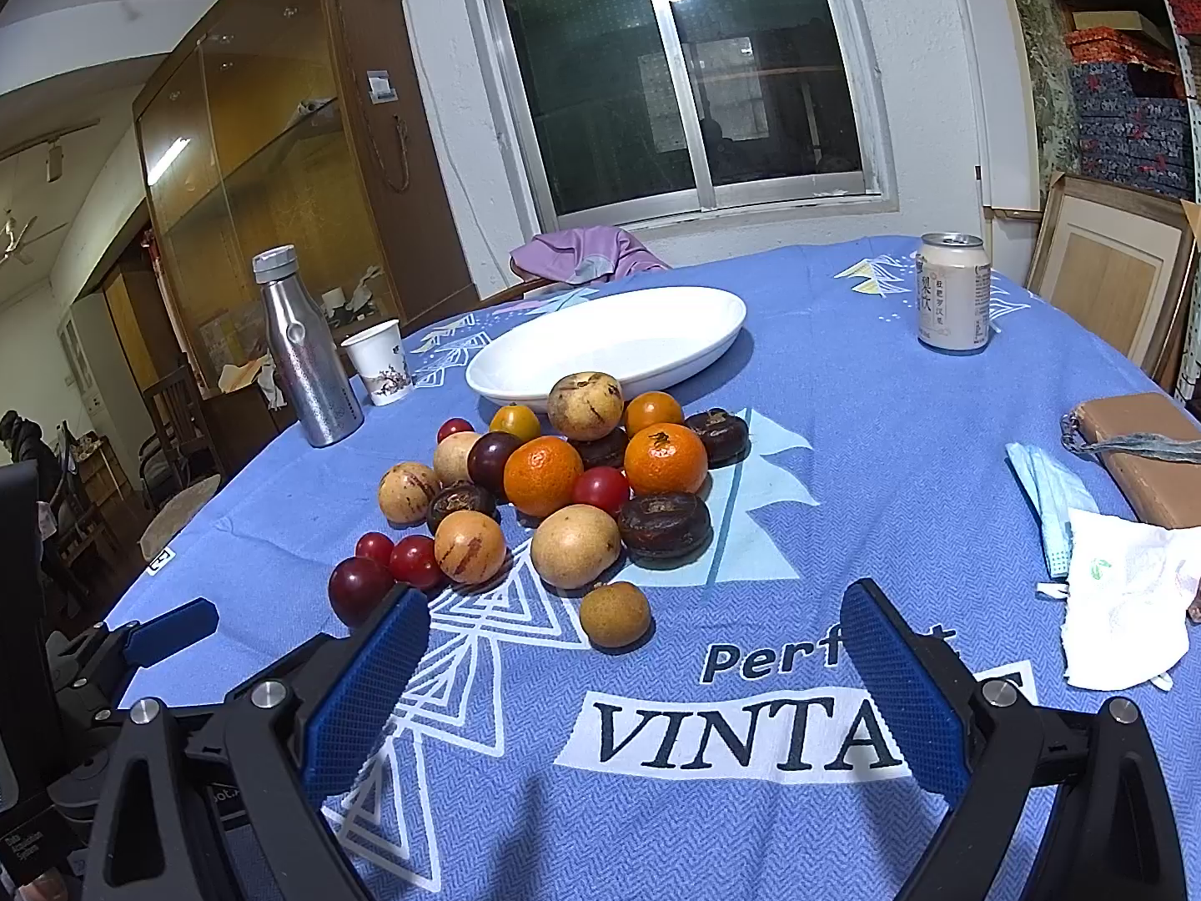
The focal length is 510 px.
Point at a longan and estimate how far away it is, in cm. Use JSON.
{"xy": [615, 613], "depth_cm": 19.2}
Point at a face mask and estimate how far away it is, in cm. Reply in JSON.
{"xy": [1047, 495], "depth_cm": 18.3}
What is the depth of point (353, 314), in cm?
145.9
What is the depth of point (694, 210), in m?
1.524
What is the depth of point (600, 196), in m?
1.584
